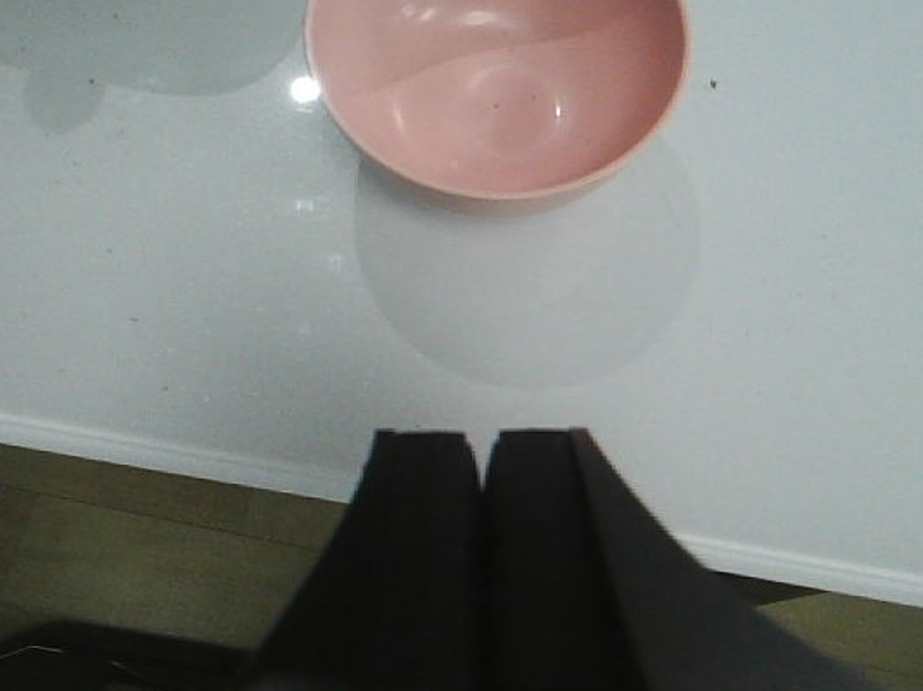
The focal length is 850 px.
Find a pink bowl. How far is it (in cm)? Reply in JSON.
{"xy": [496, 30], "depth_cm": 35.6}
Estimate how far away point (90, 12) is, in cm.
36.4
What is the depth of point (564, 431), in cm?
10.7
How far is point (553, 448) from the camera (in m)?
0.10
